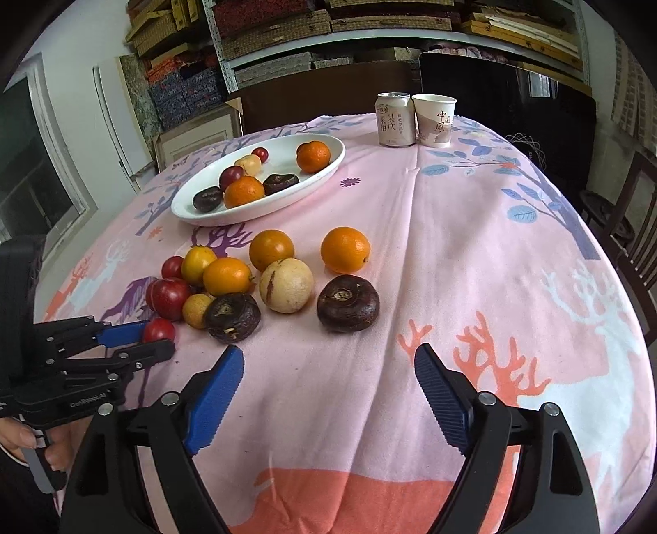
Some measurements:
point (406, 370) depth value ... 0.138 m
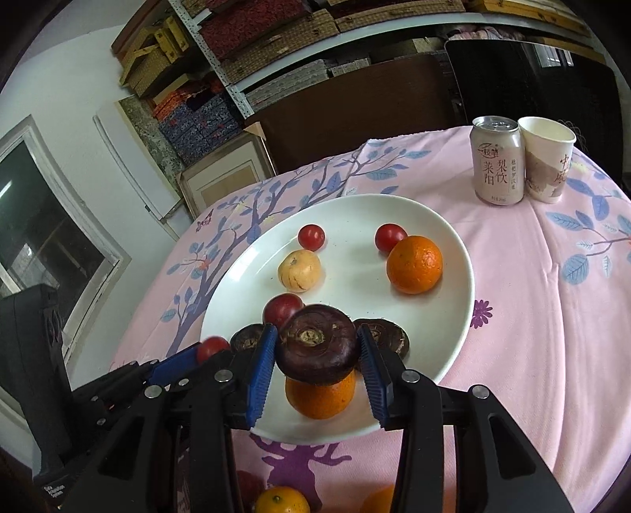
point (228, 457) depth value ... 0.046 m
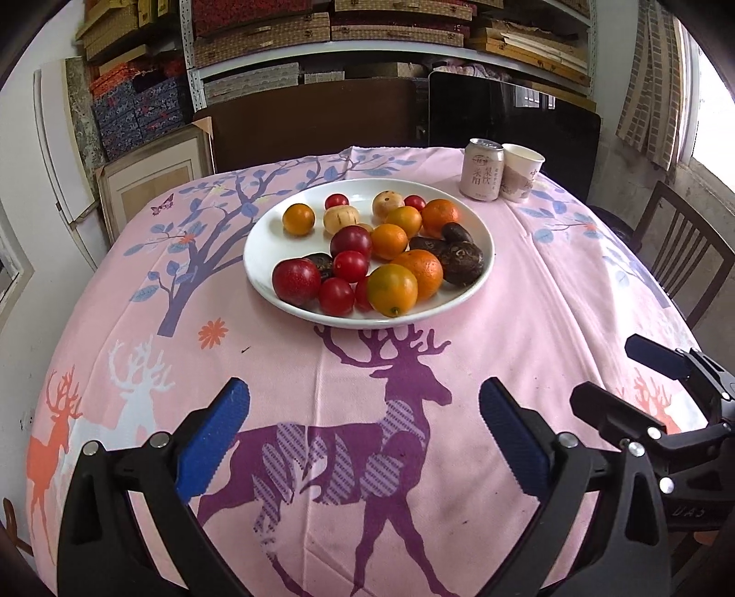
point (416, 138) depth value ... 1.006 m
